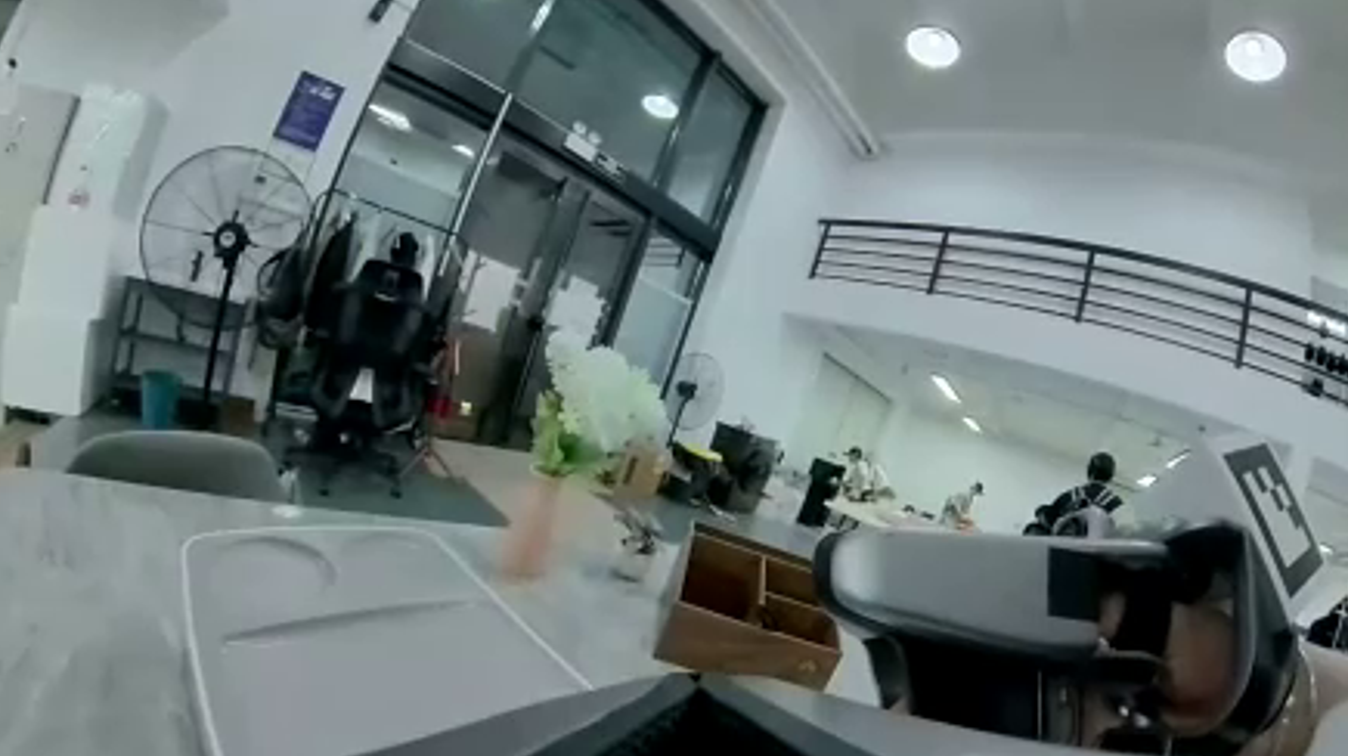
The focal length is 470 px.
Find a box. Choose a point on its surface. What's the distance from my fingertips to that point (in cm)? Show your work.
Where the fingertips would meet: pixel (720, 657), depth: about 11.0 cm
Box: pixel (745, 587), depth: about 57.8 cm
Forward = object depth - fingertip depth = 57.8 - 11.0 = 46.8 cm
Right of the fingertips: about 6.5 cm
Down from the fingertips: about 13.1 cm
Distance = sqrt(forward^2 + right^2 + down^2) = sqrt(46.8^2 + 6.5^2 + 13.1^2) = 49.0 cm
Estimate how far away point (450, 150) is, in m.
2.967
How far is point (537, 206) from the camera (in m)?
3.550
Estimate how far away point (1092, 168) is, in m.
3.552
